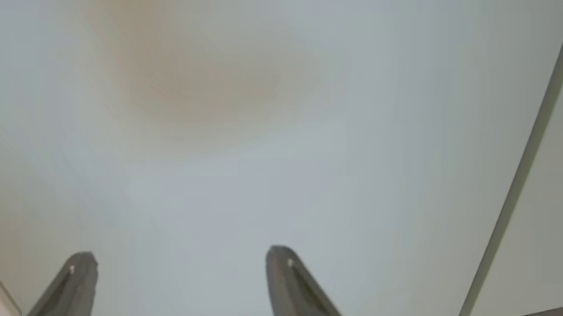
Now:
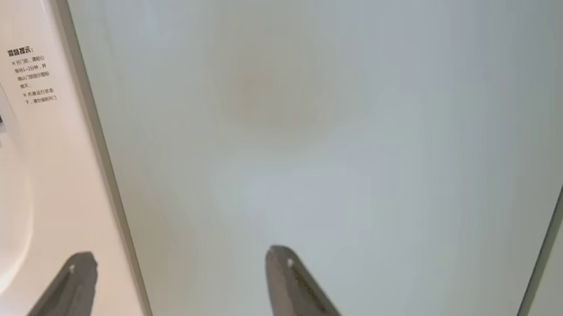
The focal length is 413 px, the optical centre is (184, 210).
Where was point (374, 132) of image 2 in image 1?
[296, 45]
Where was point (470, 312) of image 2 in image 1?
[428, 270]
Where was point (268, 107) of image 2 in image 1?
[126, 16]
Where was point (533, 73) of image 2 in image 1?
out of view
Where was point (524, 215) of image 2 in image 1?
[497, 148]
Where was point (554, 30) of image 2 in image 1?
out of view
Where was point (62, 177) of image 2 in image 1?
out of view
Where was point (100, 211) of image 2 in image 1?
out of view
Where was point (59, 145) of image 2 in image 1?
out of view
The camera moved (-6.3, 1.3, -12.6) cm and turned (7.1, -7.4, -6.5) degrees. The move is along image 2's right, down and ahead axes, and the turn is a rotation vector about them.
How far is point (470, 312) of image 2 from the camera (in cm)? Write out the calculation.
In image 1: (428, 270)
Lens distortion: small
Corrected for the turn = (428, 270) rotated by (-7.1, 7.4, 6.5) degrees = (503, 366)
Parallax in y = 366 − 312 = 54 px
Pixels from centre = 366 − 210 = 156 px
Depth = (focal length × move down − pixels from centre × move ahead) / parallax = (413 × 1.3 − 156 × (-12.6)) / 54 = (536.9 − (-1965.6)) / 54 = 2502.5 / 54 = 46.3 cm
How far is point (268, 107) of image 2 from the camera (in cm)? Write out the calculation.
In image 1: (126, 16)
Lens distortion: small
Corrected for the turn = (126, 16) rotated by (-7.1, 7.4, 6.5) degrees = (199, 74)
Parallax in x = 199 − 268 = -69 px
Pixels from centre = 199 − 184 = 15 px
Depth = (focal length × move right − pixels from centre × move ahead) / parallax = (413 × (-6.3) − 15 × (-12.6)) / (-69) = (-2601.9 − (-189)) / (-69) = -2412.9 / (-69) = 35.0 cm
